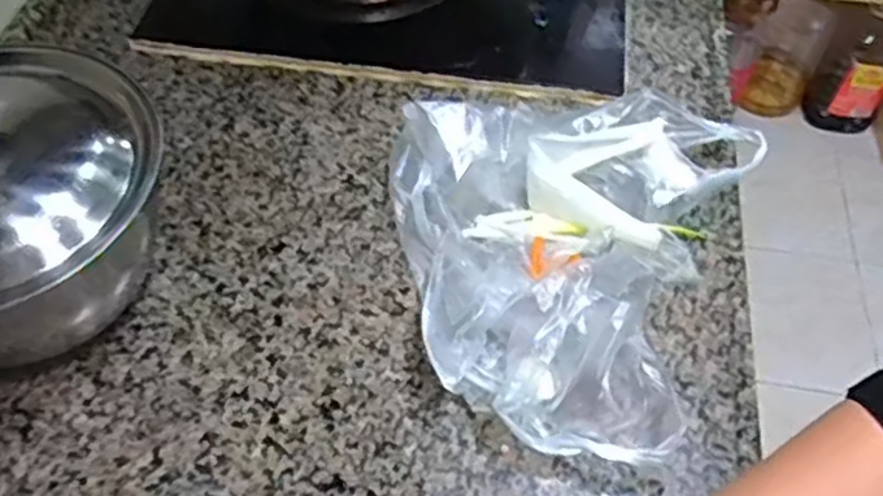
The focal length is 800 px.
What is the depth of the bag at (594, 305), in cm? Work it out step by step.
Opposite edges: (392, 155), (765, 155)
Real size ≈ 26.6 cm
Size in pixels = 765 - 392 = 373 px
Depth = focal length × real size / size in pixels = 800 × 26.6 / 373 = 57.1 cm
